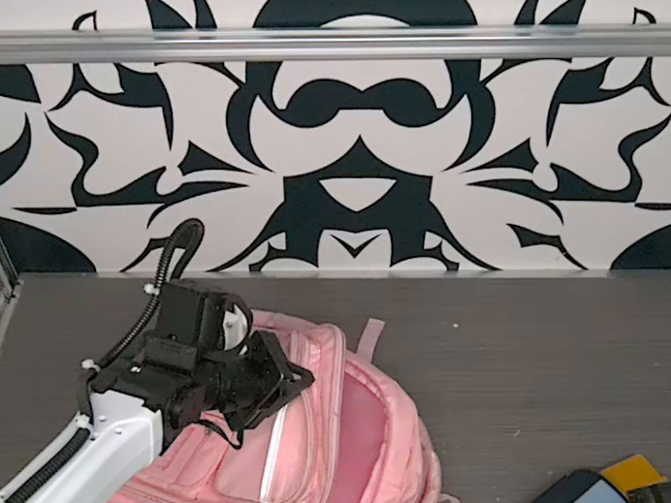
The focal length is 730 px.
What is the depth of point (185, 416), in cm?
63.0
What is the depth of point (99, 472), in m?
0.536
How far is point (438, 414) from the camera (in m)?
1.041
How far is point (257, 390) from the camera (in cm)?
76.0
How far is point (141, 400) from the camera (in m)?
0.602
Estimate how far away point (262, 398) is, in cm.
76.6
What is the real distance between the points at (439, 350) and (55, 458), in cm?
72.2
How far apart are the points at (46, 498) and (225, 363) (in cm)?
26.8
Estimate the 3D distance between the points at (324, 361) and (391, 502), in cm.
19.5
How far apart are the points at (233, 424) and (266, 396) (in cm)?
6.3
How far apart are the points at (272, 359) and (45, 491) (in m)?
0.300
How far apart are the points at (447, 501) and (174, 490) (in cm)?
35.4
